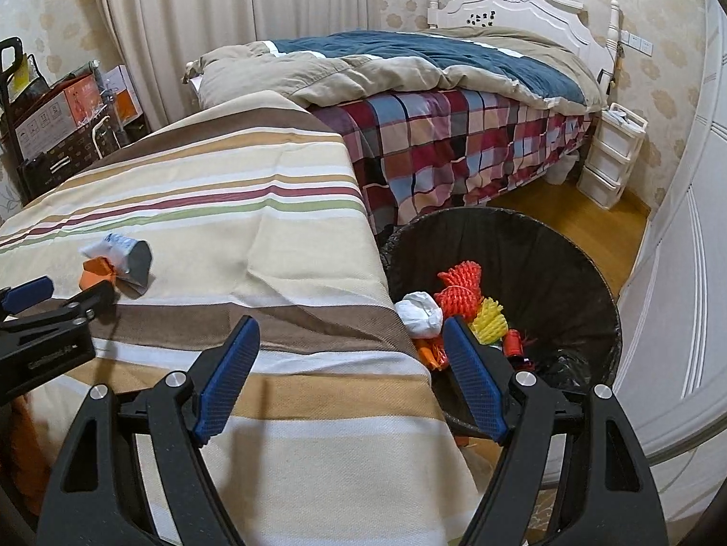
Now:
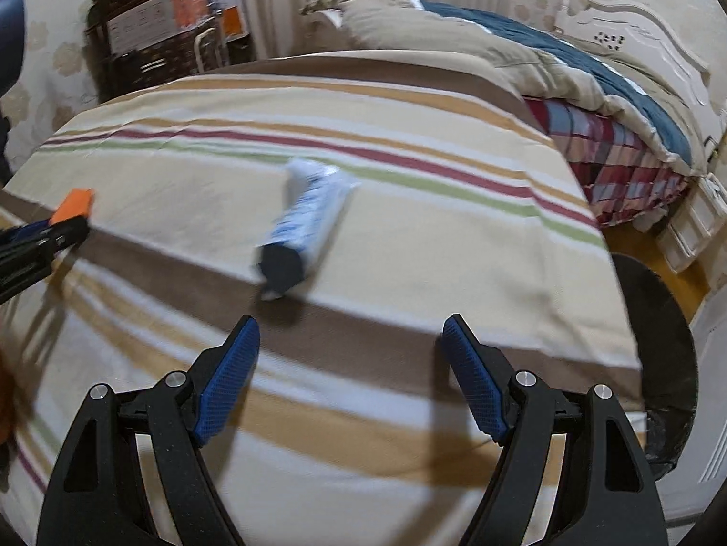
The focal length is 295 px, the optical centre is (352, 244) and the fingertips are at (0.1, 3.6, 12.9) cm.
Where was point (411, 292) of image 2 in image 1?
[163, 286]
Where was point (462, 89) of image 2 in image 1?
[250, 125]
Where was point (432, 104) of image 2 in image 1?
[225, 147]
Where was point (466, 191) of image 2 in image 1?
[218, 207]
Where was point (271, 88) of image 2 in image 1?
[121, 173]
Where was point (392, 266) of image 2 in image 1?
[156, 274]
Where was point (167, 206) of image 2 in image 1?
[57, 273]
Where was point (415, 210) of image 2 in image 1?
[178, 234]
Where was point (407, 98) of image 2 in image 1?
[207, 149]
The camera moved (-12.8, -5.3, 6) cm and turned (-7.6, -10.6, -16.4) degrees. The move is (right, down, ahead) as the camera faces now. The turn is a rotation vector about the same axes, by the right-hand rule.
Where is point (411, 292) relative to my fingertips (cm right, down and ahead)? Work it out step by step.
In image 1: (163, 286)
Lens distortion: too large to triangulate
Depth by eye ≈ 13.5 cm
Right of the camera = (x - centre x) × depth / focal length = (411 - 352) × 13.5 / 295 = 2.7 cm
Down from the camera = (y - centre y) × depth / focal length = (292 - 244) × 13.5 / 295 = 2.2 cm
Offset = (right, down, depth) - fingertips = (2.7, 2.2, 13.5) - (0.1, 3.6, 12.9) = (2.6, -1.4, 0.6) cm
Would the fingertips close on that exact spot? maybe
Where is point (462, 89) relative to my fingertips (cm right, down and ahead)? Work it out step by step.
In image 1: (250, 125)
Lens distortion: too large to triangulate
Depth by eye ≈ 26.0 cm
Right of the camera ≈ 11.5 cm
Down from the camera ≈ -16.0 cm
Offset = (right, down, depth) - fingertips = (11.5, -16.0, 26.0) - (0.1, 3.6, 12.9) = (11.4, -19.6, 13.1) cm
Would the fingertips close on that exact spot? no
